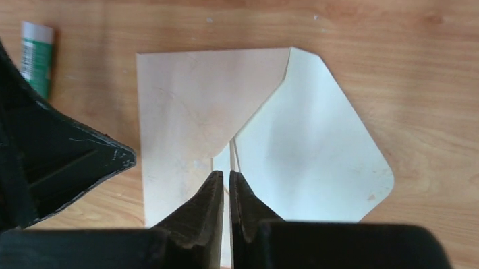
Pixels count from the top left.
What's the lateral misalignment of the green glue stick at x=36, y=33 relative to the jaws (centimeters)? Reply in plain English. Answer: Measured left/right from the fingertips, the green glue stick at x=36, y=33 sits 14.0 centimeters left.
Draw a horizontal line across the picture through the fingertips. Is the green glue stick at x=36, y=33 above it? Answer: Yes.
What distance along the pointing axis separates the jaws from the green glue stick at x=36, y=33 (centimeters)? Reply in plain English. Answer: Depth-wise, along the approach, the green glue stick at x=36, y=33 lies in front of the fingers by 12.4 centimeters.
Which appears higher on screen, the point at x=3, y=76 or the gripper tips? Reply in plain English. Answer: The point at x=3, y=76 is higher in the picture.
